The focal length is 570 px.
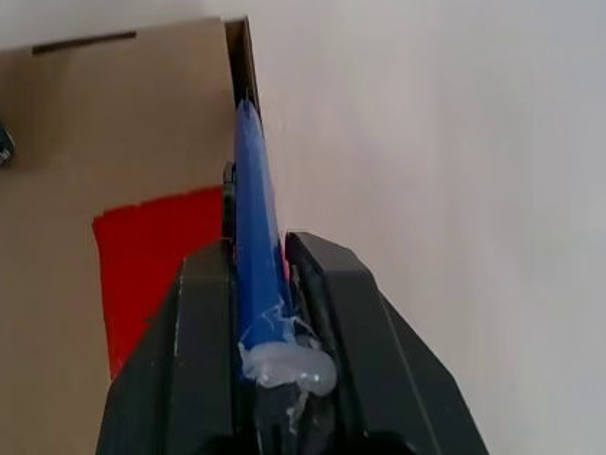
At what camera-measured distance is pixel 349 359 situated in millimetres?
64

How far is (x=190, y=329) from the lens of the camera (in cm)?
6.7

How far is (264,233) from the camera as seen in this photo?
8.6cm

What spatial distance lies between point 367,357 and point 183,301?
23mm

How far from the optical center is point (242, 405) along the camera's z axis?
0.062 metres

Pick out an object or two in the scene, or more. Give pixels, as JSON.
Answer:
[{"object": "tape", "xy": [163, 264]}]

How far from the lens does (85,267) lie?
0.149 metres

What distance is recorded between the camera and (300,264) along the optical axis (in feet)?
0.267

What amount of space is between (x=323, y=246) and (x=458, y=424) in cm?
3.2

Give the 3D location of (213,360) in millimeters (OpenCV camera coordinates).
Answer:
(-10, 15, 63)

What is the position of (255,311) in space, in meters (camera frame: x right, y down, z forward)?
(-0.006, 0.010, 0.070)

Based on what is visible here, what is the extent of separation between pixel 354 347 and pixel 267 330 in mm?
10

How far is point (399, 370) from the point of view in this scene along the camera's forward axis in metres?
0.065

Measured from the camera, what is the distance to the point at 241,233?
86 millimetres
